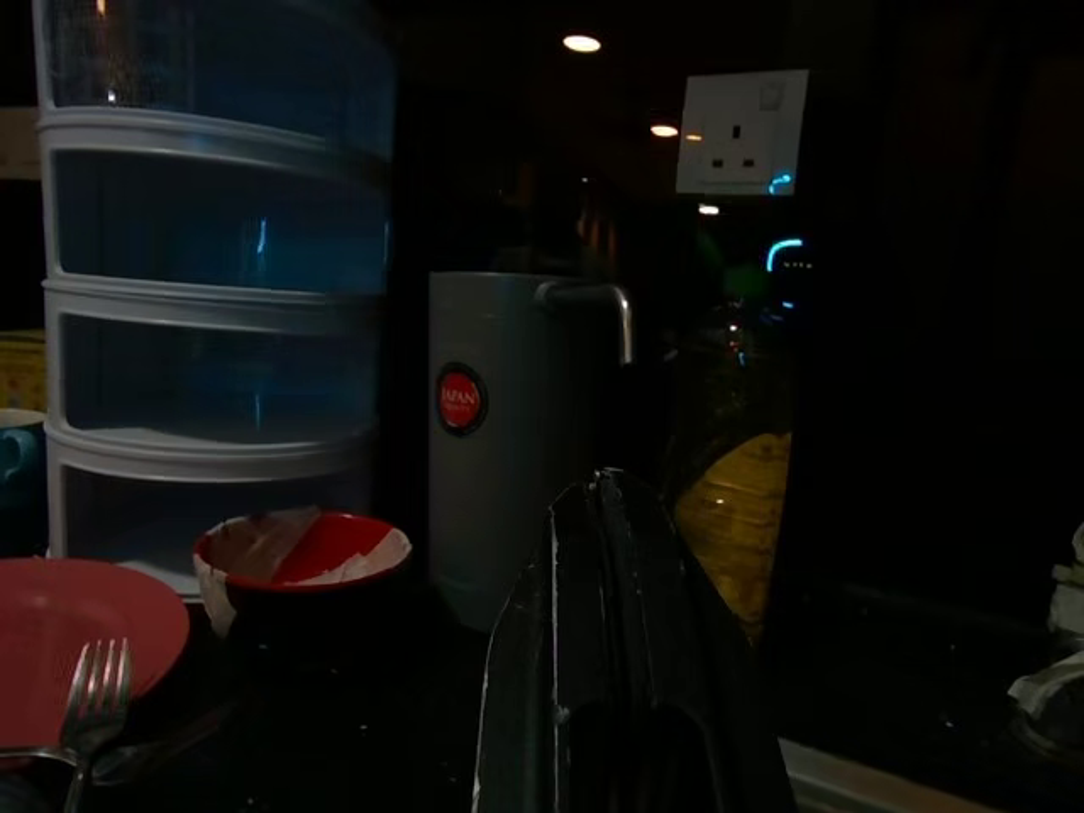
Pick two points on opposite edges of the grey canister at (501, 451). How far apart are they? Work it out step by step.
True size ≈ 11.4 cm
Edges: (429, 451), (593, 451)
Size in pixels = 593 - 429 = 164 px
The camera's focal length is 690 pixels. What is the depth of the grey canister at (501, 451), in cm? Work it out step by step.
Distance = focal length * true size / size in pixels = 690 * 11.4 / 164 = 48.0 cm
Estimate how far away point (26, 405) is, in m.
0.738
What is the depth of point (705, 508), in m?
0.469
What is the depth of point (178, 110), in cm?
46.0
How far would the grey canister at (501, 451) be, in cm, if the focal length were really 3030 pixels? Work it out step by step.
Distance = focal length * true size / size in pixels = 3030 * 11.4 / 164 = 210.6 cm
